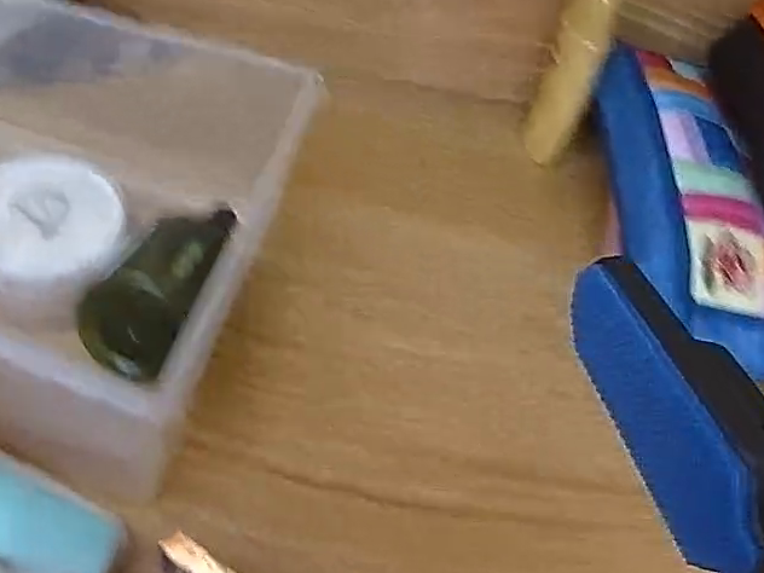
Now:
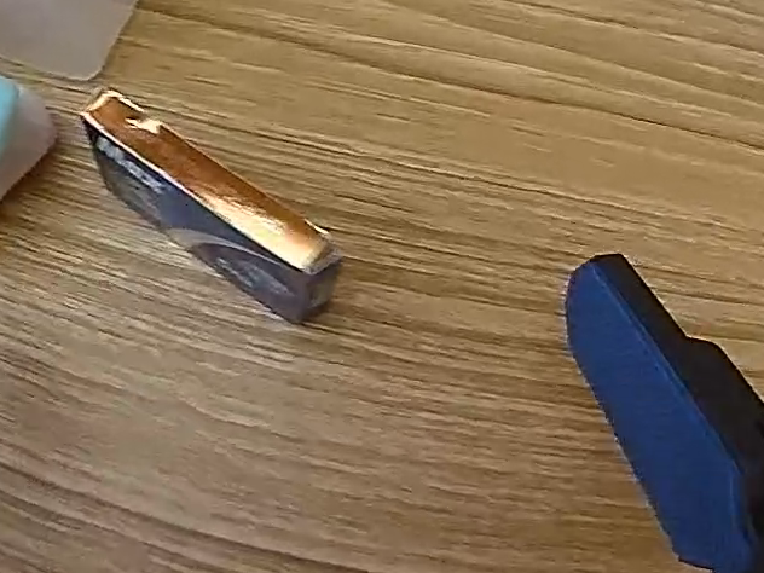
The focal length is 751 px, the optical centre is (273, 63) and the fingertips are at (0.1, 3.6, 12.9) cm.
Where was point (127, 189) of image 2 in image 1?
out of view
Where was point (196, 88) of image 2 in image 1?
[222, 508]
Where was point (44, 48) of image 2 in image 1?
[118, 480]
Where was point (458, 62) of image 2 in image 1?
[409, 490]
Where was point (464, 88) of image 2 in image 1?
[412, 509]
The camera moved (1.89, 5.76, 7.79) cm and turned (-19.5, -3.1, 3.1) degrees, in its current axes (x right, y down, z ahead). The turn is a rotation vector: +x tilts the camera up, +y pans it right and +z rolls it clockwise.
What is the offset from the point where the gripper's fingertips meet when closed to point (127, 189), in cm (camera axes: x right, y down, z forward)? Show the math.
Same point in image 1: out of view, so can't triangulate
Depth ≈ 13.5 cm
Right of the camera = (x − centre x) × depth ÷ focal length = (127 − 273) × 13.5 ÷ 751 = -2.6 cm
Down from the camera = (y − centre y) × depth ÷ focal length = (189 − 63) × 13.5 ÷ 751 = 2.3 cm
Offset = (right, down, depth) − fingertips = (-2.6, 2.3, 13.5) − (0.1, 3.6, 12.9) = (-2.7, -1.3, 0.6) cm
Between the fingers? maybe
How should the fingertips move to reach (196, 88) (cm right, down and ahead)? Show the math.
Same point in image 1: (222, 508)
Lens distortion: too large to triangulate
Depth ≈ 16.2 cm
Right of the camera = (x − centre x) × depth ÷ focal length = (196 − 273) × 16.2 ÷ 751 = -1.7 cm
Down from the camera = (y − centre y) × depth ÷ focal length = (88 − 63) × 16.2 ÷ 751 = 0.5 cm
Offset = (right, down, depth) − fingertips = (-1.7, 0.5, 16.2) − (0.1, 3.6, 12.9) = (-1.8, -3.1, 3.3) cm
Between the fingers? no
